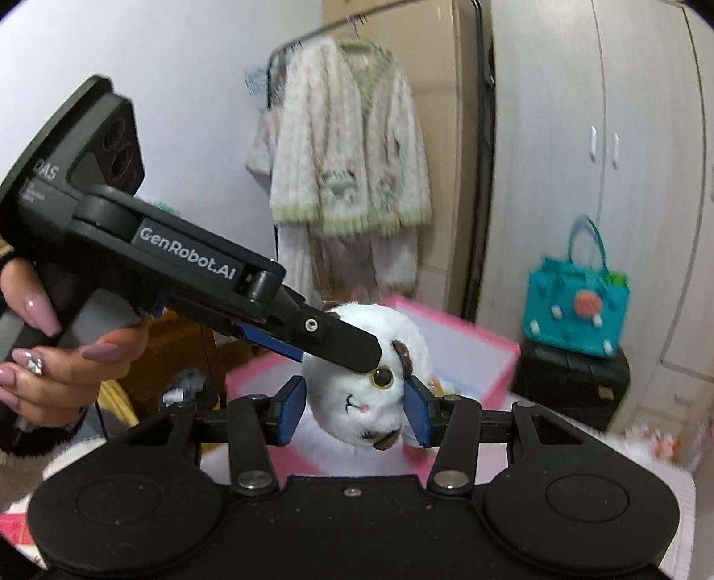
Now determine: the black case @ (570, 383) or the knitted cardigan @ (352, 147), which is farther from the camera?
the knitted cardigan
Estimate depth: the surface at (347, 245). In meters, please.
1.489 meters
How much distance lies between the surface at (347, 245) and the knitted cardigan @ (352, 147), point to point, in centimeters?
60.5 centimeters
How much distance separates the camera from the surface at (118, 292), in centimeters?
10.0 centimeters
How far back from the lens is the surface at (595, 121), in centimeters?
65.1 centimeters
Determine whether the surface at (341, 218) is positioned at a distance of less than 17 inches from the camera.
no
